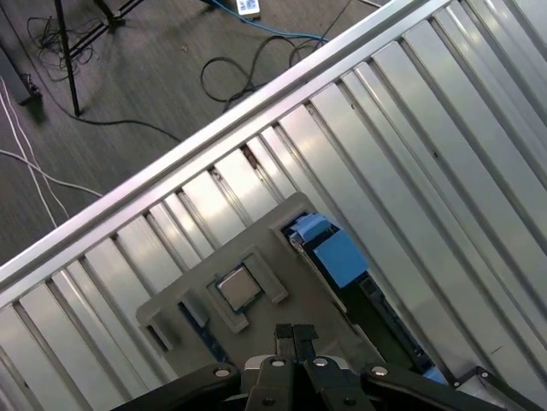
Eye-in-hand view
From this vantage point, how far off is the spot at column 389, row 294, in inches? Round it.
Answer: The spot at column 389, row 294 sits about 14 inches away.
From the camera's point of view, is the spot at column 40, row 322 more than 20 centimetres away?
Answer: yep
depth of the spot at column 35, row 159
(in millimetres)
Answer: Looks like 1185 millimetres.
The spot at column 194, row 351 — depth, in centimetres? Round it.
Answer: I'd estimate 33 centimetres.
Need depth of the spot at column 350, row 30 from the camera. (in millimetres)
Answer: 351 millimetres from the camera.
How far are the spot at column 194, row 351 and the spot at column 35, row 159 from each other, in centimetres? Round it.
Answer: Approximately 118 centimetres.
